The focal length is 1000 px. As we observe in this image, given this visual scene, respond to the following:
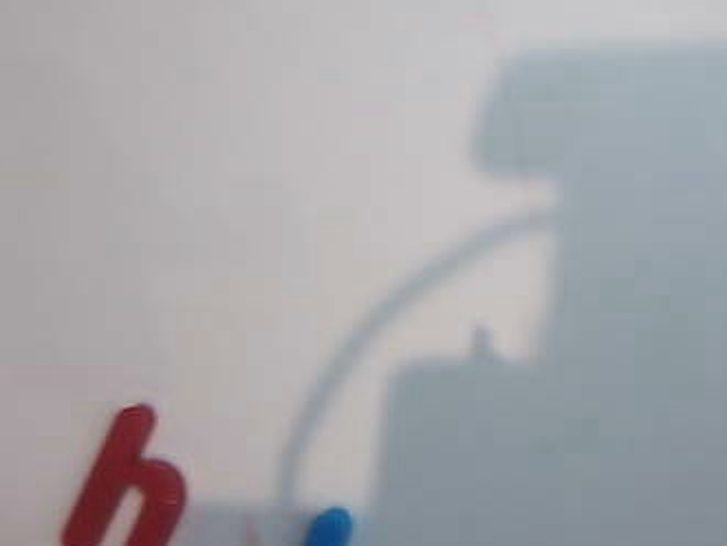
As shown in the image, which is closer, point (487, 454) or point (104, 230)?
point (487, 454)

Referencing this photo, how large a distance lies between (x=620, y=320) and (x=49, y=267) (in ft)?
0.412

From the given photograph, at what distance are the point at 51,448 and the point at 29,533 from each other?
1.8cm

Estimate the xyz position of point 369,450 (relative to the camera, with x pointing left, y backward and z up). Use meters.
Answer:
(-0.001, -0.207, -0.036)

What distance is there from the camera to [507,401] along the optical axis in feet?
0.657

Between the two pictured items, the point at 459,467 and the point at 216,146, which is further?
the point at 216,146

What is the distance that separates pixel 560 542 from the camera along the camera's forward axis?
19.5 cm

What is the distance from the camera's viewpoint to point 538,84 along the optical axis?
0.667 feet

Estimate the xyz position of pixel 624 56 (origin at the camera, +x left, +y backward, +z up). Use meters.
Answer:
(-0.053, -0.199, 0.044)

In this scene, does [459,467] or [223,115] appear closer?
[459,467]

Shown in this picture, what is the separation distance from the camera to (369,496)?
8.14 inches

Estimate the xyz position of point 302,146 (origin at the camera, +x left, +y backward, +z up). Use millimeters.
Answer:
(13, -217, 27)

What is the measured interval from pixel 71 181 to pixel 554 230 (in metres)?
0.109

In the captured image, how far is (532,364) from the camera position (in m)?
0.199

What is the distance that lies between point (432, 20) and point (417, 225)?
0.044 m

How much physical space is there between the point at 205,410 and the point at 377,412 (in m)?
0.037

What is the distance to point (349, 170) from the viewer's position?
0.701 feet

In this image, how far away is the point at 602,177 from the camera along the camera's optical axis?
0.650 ft

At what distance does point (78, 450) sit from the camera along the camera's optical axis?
22.6cm

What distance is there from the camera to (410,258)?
208mm
